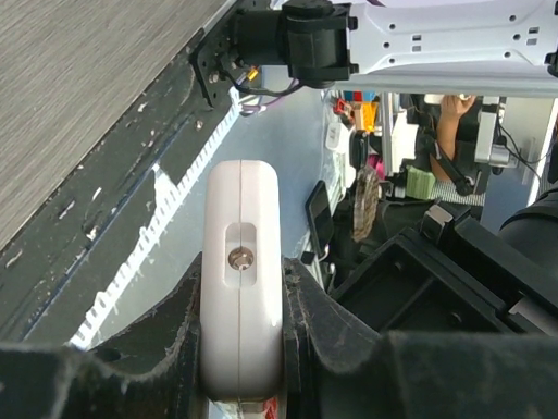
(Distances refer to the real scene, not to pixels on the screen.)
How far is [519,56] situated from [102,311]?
1.494 feet

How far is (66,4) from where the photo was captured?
1.094ft

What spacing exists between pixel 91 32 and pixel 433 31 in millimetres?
320

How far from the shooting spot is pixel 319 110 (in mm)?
888

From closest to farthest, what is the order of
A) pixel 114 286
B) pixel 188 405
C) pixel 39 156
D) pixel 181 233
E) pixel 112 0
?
pixel 188 405, pixel 39 156, pixel 112 0, pixel 114 286, pixel 181 233

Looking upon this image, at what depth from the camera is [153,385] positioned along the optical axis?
0.169 feet

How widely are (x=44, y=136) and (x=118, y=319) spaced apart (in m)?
0.19

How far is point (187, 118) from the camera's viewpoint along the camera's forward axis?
1.625ft

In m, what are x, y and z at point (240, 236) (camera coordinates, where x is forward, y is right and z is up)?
(0.099, -0.008, -0.006)

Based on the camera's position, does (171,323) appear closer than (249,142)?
Yes

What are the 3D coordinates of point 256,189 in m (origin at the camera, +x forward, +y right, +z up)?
(0.104, -0.005, 0.004)

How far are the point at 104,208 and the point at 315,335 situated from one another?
358 millimetres

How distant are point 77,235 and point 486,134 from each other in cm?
86.0

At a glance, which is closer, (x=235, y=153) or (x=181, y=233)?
(x=181, y=233)

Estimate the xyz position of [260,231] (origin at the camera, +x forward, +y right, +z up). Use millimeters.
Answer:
(100, -4, -5)

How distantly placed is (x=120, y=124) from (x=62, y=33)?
0.09 meters

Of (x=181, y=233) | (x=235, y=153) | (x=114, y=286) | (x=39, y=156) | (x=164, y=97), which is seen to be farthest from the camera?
(x=235, y=153)

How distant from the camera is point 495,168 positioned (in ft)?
3.41

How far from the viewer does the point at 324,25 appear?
1.576 feet

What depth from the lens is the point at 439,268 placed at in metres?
0.18

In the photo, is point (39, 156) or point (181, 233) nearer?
point (39, 156)

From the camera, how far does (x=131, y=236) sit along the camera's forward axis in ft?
1.43

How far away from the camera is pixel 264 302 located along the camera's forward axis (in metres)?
0.09
